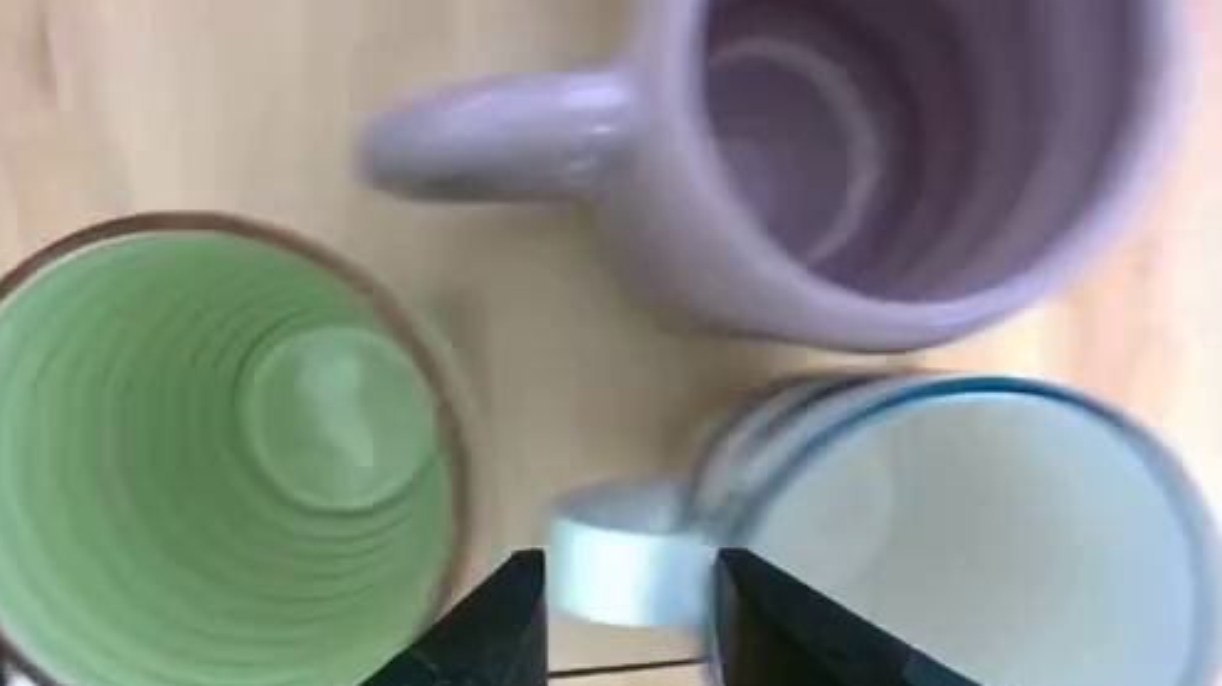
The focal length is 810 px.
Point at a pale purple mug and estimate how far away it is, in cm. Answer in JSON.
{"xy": [924, 151], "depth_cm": 17.9}
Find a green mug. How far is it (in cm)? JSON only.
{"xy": [287, 420], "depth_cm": 22.6}
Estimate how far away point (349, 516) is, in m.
0.23
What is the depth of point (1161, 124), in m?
0.12
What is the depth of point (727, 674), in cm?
10.0
